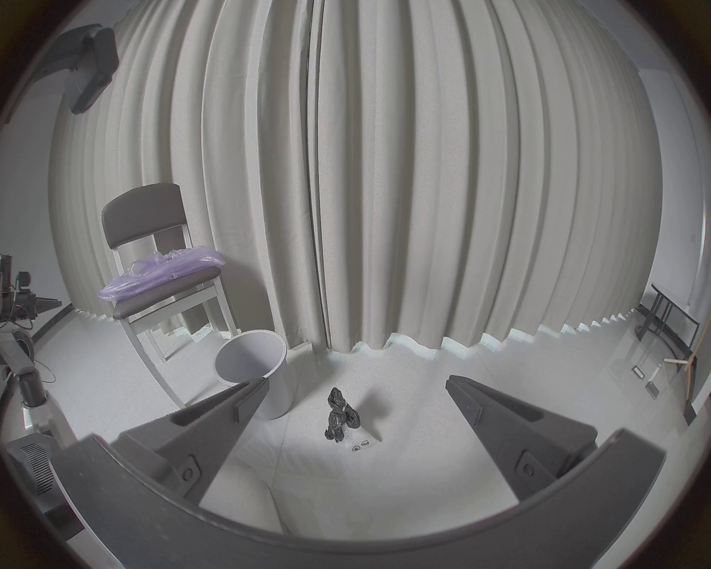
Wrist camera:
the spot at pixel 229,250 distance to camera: 25 in
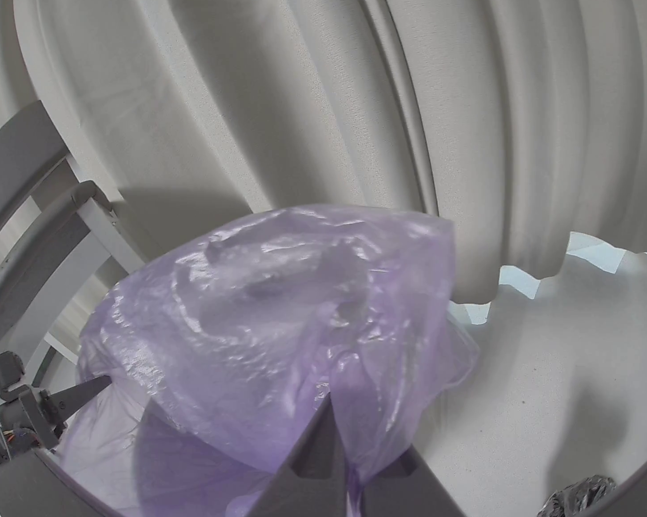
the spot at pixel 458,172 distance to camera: 9 in
